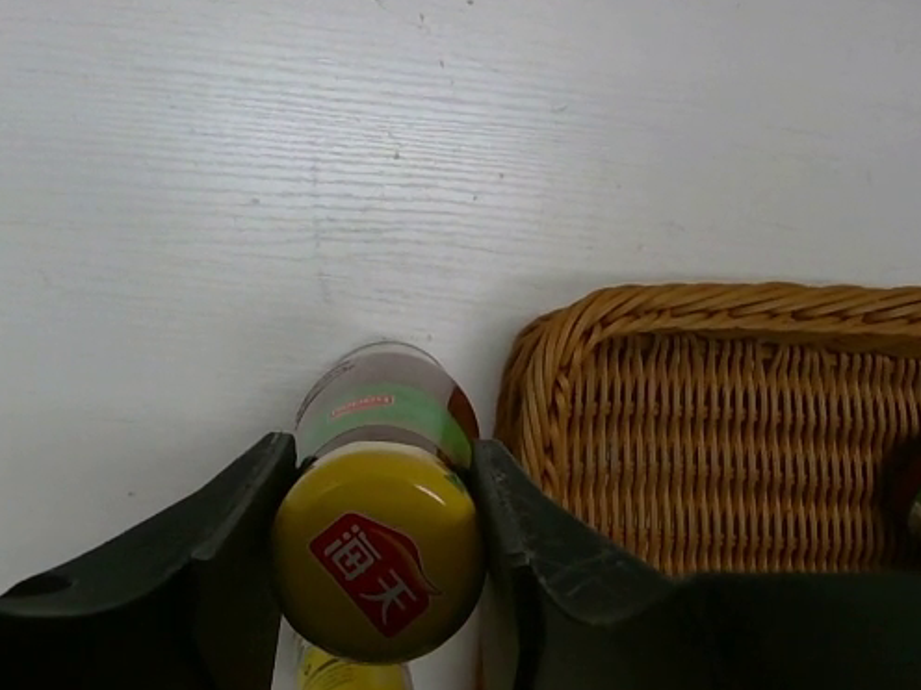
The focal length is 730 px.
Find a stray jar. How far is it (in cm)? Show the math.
Position in the image: (376, 536)
Edges: (283, 502), (472, 502)
Size in pixels = 472 - 283 = 189 px
Physical size ~ 2.9 cm
Distance from the camera = focal length * physical size / size in pixels = 730 * 2.9 / 189 = 11.2 cm
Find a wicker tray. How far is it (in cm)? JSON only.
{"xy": [713, 425], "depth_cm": 31.2}
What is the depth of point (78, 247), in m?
0.275
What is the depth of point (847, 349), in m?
0.306
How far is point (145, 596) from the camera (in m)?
0.069
